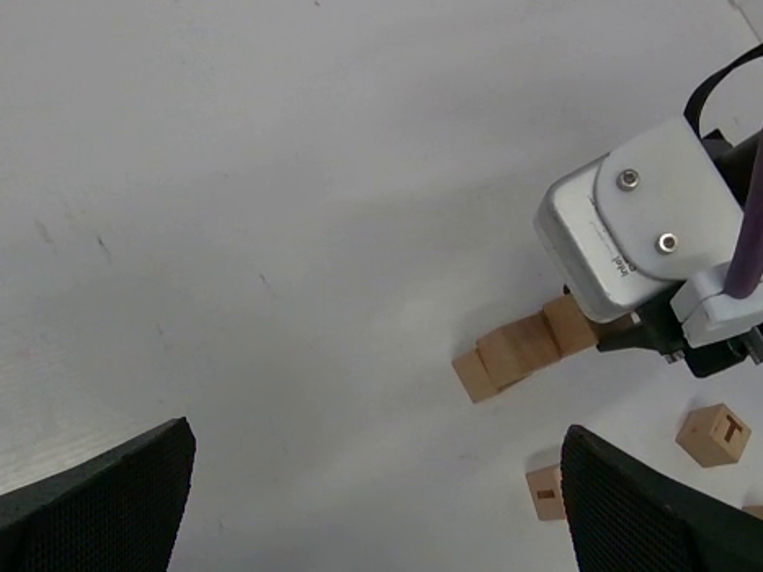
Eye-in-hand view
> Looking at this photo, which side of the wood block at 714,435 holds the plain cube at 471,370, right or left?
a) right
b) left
b
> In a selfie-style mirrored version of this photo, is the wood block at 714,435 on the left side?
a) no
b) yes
b
